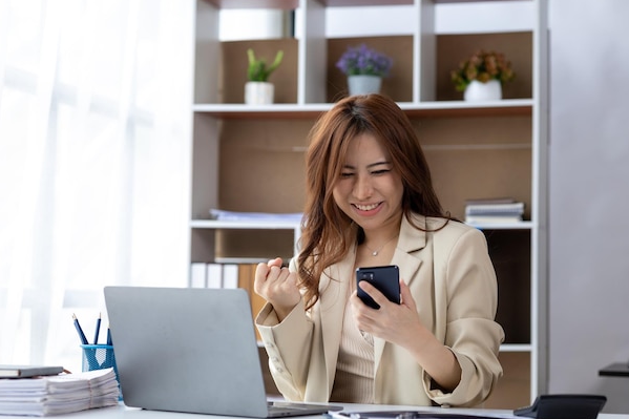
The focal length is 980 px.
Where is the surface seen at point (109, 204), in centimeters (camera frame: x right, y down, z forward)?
(-78, -2, 373)

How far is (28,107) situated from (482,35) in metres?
2.06

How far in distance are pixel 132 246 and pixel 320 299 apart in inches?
70.3

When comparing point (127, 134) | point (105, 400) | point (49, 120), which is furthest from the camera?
point (127, 134)

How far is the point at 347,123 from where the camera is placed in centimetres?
237

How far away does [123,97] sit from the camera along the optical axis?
3862 mm

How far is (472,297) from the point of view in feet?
7.27

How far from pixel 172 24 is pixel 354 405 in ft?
8.94

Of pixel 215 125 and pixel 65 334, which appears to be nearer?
pixel 65 334

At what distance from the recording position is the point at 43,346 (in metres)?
3.31

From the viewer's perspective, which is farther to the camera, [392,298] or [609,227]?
[609,227]

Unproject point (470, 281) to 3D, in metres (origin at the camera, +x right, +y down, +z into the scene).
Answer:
(0.36, 0.17, 2.23)

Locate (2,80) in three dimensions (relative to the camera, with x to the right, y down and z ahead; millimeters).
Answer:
(-962, -398, 3021)

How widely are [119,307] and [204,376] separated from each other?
0.22 meters

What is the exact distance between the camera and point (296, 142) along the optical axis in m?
4.46

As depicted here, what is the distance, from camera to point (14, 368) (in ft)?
5.90

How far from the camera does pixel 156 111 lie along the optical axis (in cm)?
423

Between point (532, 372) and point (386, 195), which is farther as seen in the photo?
point (532, 372)

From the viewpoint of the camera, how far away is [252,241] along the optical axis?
175 inches

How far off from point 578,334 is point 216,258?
187cm

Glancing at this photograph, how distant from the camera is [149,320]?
1801 millimetres

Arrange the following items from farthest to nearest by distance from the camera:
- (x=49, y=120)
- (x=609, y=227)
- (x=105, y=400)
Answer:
1. (x=609, y=227)
2. (x=49, y=120)
3. (x=105, y=400)

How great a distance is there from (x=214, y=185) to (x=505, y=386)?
1570mm
